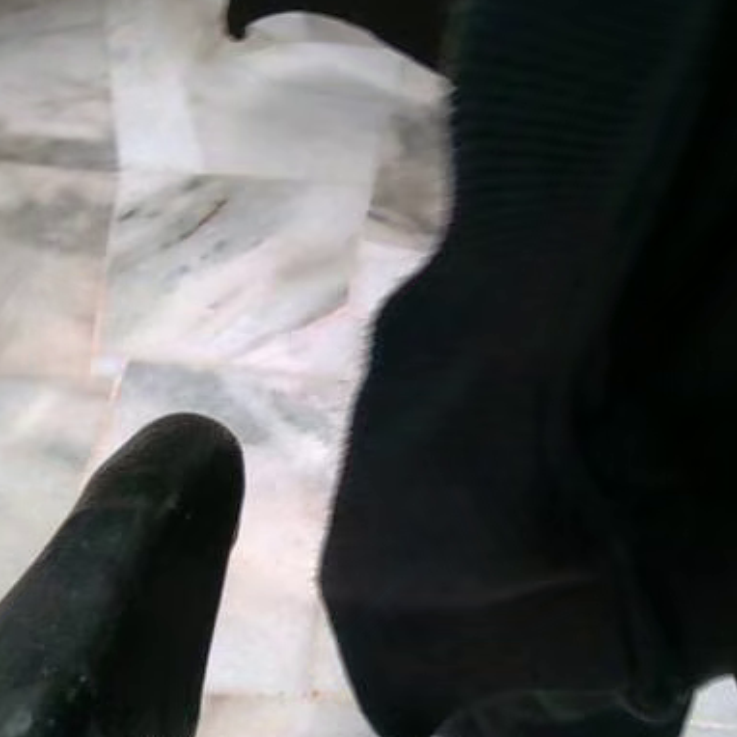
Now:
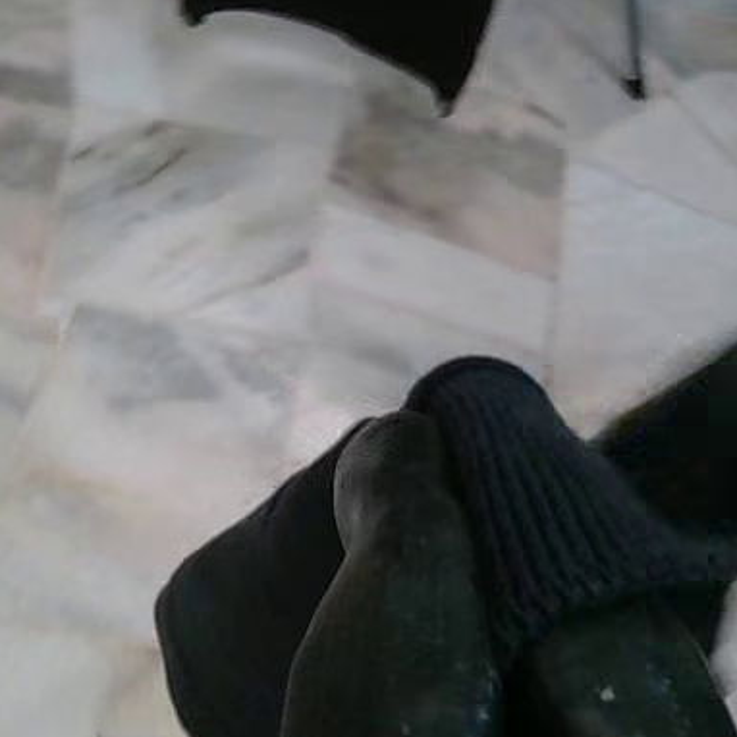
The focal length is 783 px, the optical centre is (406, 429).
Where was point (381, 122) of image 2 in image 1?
[413, 157]
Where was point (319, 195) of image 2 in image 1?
[357, 233]
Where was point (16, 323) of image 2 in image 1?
[72, 382]
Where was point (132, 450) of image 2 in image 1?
hidden
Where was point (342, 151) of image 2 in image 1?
[377, 189]
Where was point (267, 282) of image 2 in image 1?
[310, 323]
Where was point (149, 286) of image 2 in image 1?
[196, 336]
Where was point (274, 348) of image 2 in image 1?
[320, 388]
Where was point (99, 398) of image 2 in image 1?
hidden
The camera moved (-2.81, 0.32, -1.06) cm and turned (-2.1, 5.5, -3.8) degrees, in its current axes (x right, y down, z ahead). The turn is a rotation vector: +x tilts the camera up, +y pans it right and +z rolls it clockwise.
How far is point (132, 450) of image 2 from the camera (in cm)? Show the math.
Match in image 1: hidden, so can't triangulate
Estimated depth ≈ 80.6 cm
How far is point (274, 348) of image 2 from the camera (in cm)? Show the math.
Match in image 1: (320, 388)
Lens distortion: small
Corrected for the turn = (320, 388) rotated by (2.1, -5.5, 3.8) degrees = (247, 350)
Disparity in x = 247 − 274 = -27 px
Pixels from centre = 247 − 406 = -159 px
Depth = (focal length × move right − pixels from centre × move ahead) / disparity = (783 × (-2.81) − (-159) × (-1.06)) / (-27) = (-2200.23 − 168.54) / (-27) = -2368.77 / (-27) = 87.7 cm
